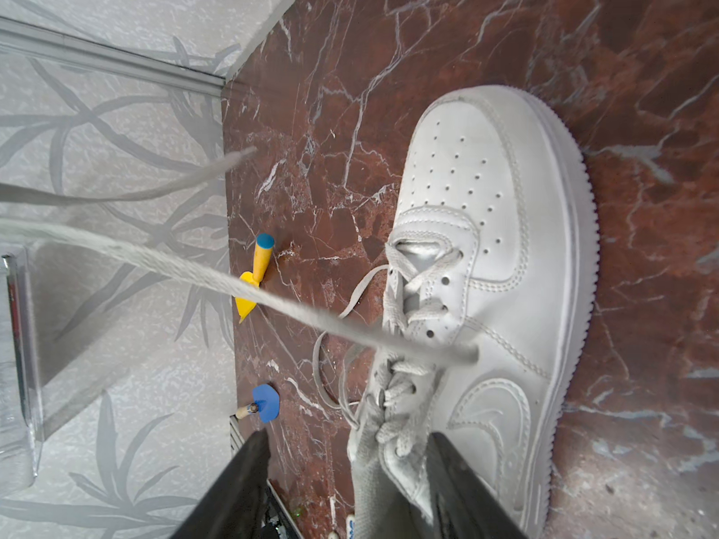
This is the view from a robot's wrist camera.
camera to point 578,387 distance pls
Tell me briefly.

Around 6.8 in.

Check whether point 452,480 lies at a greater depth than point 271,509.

no

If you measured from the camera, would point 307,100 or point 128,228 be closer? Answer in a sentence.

That's point 307,100.

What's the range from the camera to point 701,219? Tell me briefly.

5.3 in.

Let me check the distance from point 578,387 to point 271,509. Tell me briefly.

Somewhere around 22.6 in.

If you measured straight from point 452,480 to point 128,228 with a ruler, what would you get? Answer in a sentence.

It's about 28.1 in.

